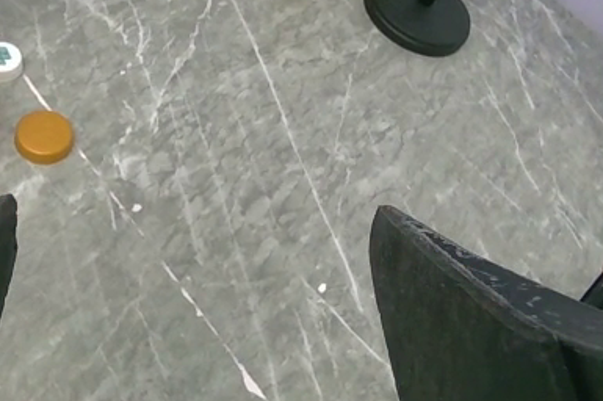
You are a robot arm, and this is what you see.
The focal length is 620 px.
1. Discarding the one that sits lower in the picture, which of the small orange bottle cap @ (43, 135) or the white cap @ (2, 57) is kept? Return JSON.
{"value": "the white cap"}
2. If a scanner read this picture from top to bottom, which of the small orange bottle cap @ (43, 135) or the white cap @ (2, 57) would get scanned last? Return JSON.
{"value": "the small orange bottle cap"}
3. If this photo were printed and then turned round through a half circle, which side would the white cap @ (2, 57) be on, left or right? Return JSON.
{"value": "right"}
